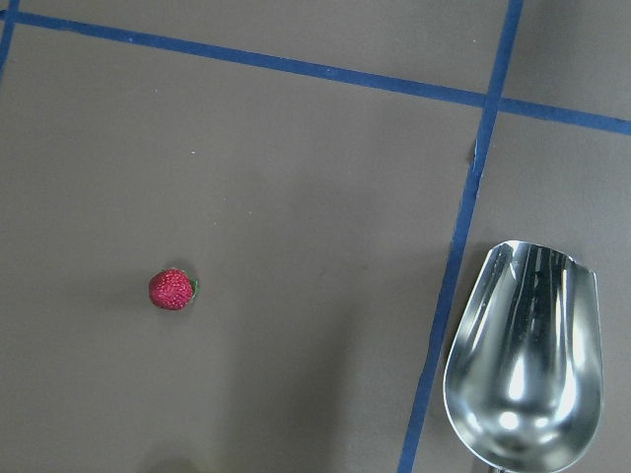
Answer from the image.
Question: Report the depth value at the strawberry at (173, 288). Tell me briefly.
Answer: Somewhere near 13.3 inches.

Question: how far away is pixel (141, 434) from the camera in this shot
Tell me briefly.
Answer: It's about 14.3 inches away.

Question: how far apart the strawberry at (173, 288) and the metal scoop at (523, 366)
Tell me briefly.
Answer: That's roughly 10.0 inches.

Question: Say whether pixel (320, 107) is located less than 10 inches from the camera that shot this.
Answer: No.

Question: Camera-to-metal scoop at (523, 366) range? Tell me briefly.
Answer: Close to 12.2 inches.

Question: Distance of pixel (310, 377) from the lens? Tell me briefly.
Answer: 13.6 inches or so.

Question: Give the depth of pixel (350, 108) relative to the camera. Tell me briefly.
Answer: Pixel (350, 108) sits about 13.6 inches away.

